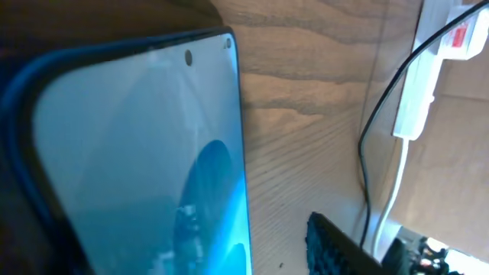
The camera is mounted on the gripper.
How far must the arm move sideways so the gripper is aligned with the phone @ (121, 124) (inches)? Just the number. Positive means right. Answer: -1.2
